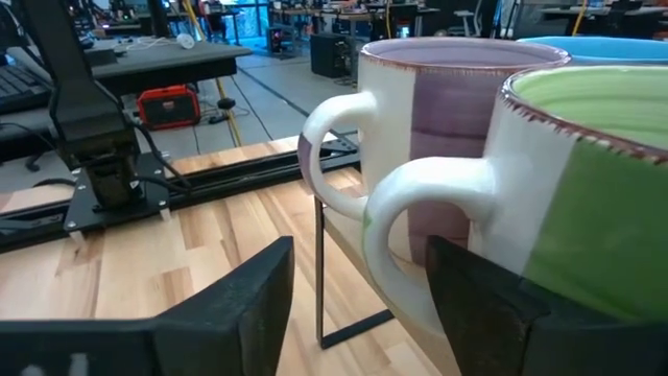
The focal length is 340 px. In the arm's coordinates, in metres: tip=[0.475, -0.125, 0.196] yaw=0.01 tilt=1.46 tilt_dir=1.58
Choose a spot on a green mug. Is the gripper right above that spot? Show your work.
Green mug: at (595, 179)
Where the gripper would land: below the picture
Error right in the picture ≈ 0.037 m
Error up in the picture ≈ -0.035 m (as if seen from straight overhead; perspective puts the point's pixel above the landing spot)
Picture right, in the arm's axes = (cos(yaw), sin(yaw)) = (cos(0.01), sin(0.01)) = (1.000, 0.010)
Picture up, in the arm's axes = (-sin(yaw), cos(yaw)) = (-0.010, 1.000)
Move = error right · picture right + error up · picture up = 0.037 · (1.000, 0.010) + (-0.035) · (-0.010, 1.000) = (0.037, -0.035) m
Target = tip + move = (0.475, -0.125) + (0.037, -0.035) = (0.512, -0.160) m
Distance to move = √(0.037² + (-0.035)²) = 0.051 m
Lined up (within 0.02 m)? 0.051 ≥ 0.02, so no
